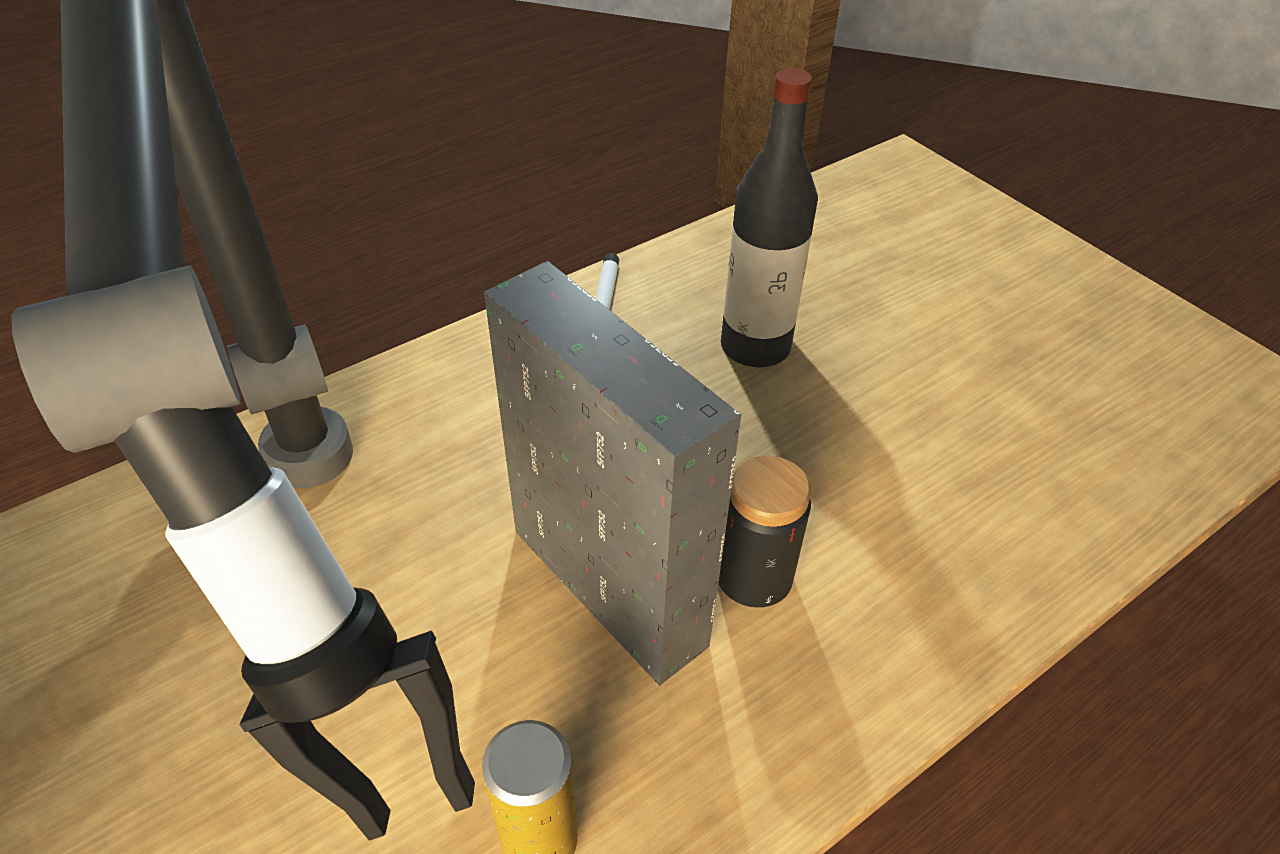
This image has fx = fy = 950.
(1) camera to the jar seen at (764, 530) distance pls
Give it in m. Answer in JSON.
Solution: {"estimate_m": 0.716}
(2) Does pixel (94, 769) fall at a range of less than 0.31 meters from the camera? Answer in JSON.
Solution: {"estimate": false}
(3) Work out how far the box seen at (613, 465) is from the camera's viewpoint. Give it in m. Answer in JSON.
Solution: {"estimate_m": 0.616}
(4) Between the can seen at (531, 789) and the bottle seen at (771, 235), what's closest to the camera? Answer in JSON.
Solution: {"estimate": "can"}
